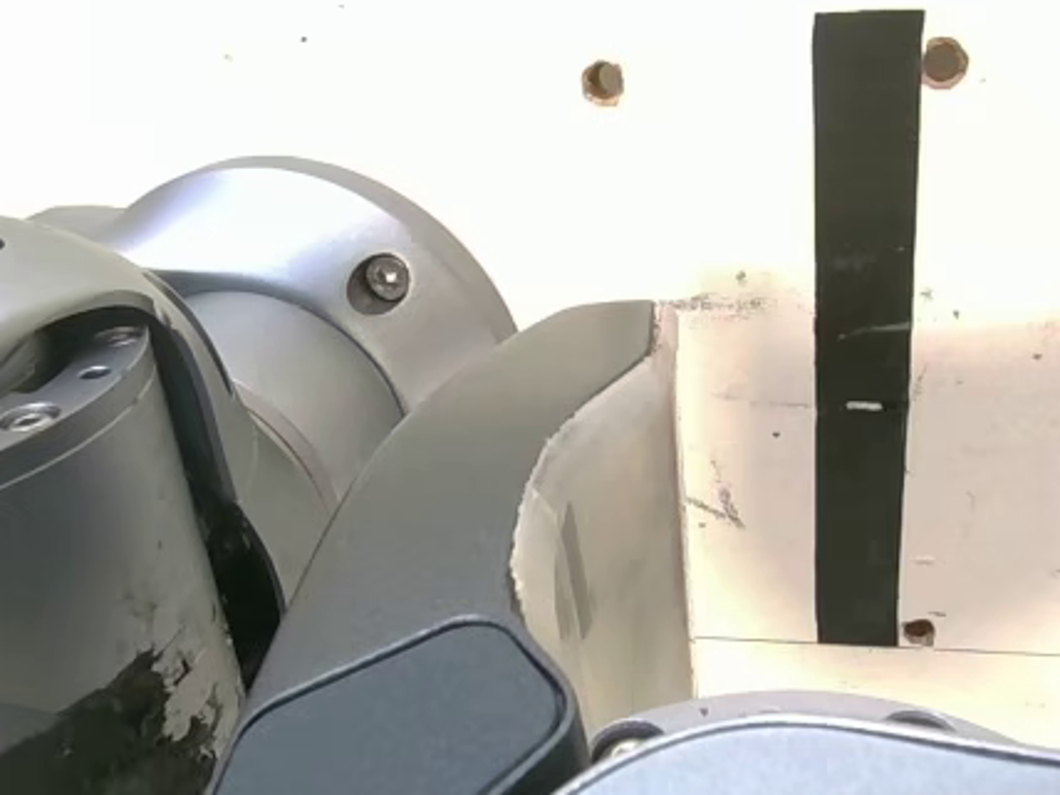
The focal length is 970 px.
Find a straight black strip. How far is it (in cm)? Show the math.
Pixel: (865, 325)
Edges: (814, 325), (908, 329)
Size in the image = sqrt((908 - 814)**2 + (329 - 325)**2) = 94 px
Real size ~ 1.8 cm
Depth = focal length * real size / size in the image = 970 * 1.8 / 94 = 18.6 cm
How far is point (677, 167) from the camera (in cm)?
17.6
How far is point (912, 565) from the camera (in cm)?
20.6
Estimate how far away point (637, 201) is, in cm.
18.0
